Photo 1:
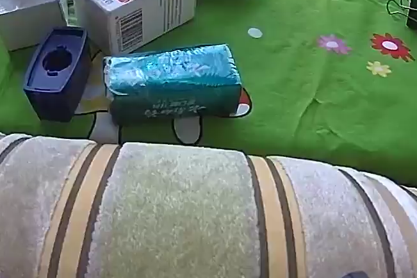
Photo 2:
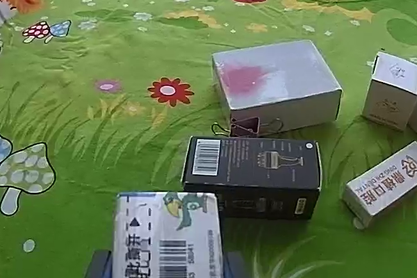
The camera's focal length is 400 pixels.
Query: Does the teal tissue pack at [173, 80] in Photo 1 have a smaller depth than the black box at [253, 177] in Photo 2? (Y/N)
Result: Y
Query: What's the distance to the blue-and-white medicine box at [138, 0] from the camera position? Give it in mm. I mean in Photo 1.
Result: 211 millimeters
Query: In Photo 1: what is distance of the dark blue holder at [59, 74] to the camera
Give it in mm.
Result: 202 millimeters
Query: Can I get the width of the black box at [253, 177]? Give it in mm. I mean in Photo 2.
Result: 52 millimeters
